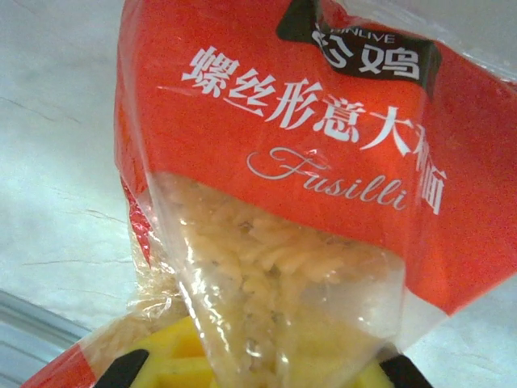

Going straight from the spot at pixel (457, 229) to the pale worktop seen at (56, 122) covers 28.4 cm.
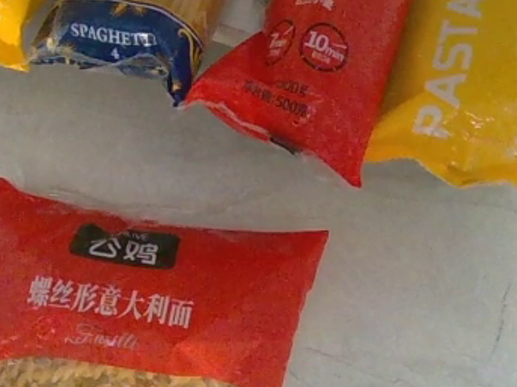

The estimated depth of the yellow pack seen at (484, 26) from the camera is 26.5 cm.
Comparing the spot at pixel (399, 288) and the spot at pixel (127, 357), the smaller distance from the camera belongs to the spot at pixel (127, 357).
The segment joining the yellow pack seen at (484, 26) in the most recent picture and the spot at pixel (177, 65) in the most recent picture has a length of 13.4 cm.
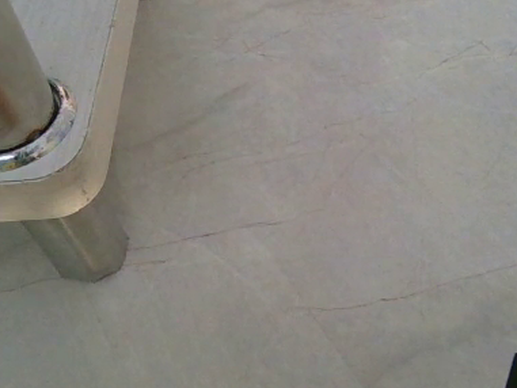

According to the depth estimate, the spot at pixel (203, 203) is 18.8 cm from the camera.
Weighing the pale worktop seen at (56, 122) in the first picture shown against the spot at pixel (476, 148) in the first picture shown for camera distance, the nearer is the spot at pixel (476, 148) in the first picture shown.
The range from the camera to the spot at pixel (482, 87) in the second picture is 25.3 cm.
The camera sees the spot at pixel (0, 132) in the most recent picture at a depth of 11.4 cm.
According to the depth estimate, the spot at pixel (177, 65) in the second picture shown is 25.8 cm from the camera.
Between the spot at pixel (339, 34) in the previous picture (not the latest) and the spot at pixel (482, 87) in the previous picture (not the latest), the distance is 6.4 cm.
